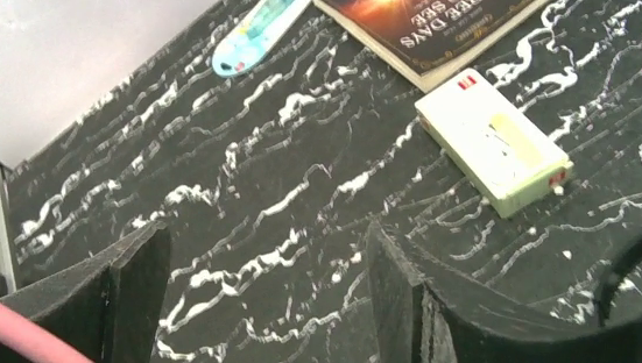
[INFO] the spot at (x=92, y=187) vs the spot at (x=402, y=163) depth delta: 6 inches
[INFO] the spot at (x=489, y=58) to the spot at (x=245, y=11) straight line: 13 inches
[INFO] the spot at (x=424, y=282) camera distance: 4 inches
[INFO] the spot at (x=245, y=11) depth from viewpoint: 25 inches
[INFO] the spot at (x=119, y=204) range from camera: 21 inches
